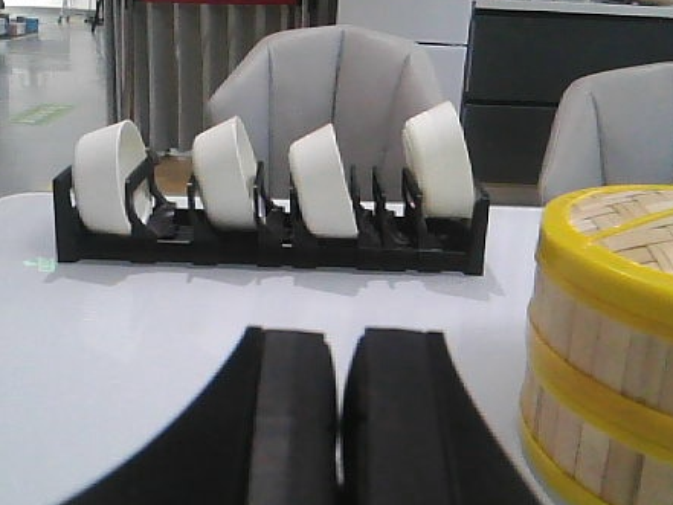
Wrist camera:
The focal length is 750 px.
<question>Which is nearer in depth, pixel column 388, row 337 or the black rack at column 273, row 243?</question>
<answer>pixel column 388, row 337</answer>
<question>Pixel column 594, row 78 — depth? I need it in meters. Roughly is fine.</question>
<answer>1.13 m</answer>
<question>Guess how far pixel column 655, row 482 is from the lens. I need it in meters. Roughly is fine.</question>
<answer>0.37 m</answer>
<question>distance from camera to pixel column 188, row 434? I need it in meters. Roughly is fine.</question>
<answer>0.09 m</answer>
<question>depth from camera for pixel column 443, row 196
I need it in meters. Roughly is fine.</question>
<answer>0.70 m</answer>
